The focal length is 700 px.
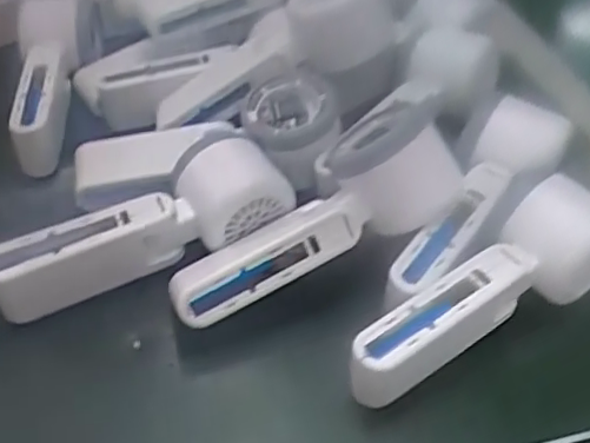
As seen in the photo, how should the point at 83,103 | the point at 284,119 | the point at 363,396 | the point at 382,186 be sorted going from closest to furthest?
the point at 363,396, the point at 382,186, the point at 284,119, the point at 83,103

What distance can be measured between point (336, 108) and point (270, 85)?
4.7cm

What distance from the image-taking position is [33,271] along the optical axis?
14.03 inches

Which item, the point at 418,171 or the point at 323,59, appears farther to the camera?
the point at 323,59

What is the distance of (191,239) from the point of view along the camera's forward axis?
391 millimetres

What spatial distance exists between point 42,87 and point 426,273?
0.884 ft

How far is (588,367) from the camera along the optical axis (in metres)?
0.358

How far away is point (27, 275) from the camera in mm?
357

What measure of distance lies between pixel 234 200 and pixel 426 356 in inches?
4.89

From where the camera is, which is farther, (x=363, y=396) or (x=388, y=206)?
(x=388, y=206)

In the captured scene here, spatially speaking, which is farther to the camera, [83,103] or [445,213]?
[83,103]

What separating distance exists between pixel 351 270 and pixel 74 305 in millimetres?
152

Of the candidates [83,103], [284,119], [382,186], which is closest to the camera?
[382,186]

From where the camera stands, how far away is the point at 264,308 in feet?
1.189

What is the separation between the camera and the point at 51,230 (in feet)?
1.199

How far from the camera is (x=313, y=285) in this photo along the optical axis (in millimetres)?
370

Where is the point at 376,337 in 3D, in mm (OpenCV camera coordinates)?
(38, 54, 330)

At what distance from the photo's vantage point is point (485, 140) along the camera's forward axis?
0.417 metres

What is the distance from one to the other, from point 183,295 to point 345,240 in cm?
8.8

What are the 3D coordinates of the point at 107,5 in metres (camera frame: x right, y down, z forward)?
(-0.134, -0.154, 0.495)

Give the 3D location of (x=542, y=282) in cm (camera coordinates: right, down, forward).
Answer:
(12.7, 3.1, 36.9)

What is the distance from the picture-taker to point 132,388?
0.359 m

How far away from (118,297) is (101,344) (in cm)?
2.8
